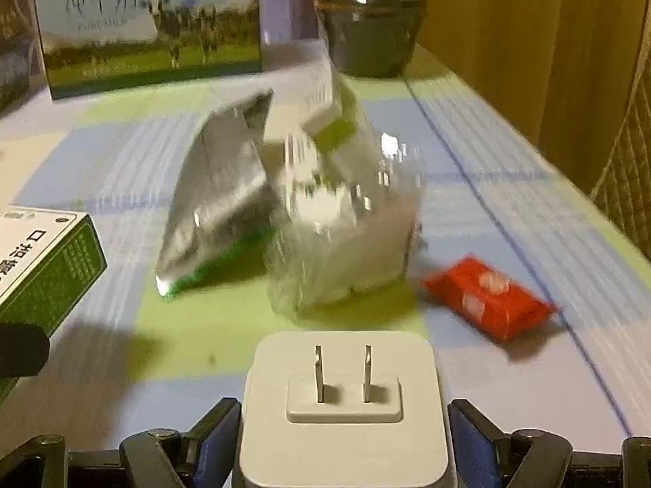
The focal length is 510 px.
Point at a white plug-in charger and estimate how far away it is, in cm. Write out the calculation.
Pixel: (344, 439)
Endpoints: (240, 435), (449, 435)
Apparent size = 449 − 240 = 209 px
True size ≈ 5.0 cm
Depth = focal length × true size / apparent size = 510 × 5.0 / 209 = 12.2 cm
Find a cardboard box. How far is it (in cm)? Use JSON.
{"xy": [30, 265], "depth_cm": 16.9}
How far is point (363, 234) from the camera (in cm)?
22.9
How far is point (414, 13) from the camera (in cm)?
51.3
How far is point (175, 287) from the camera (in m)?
0.273
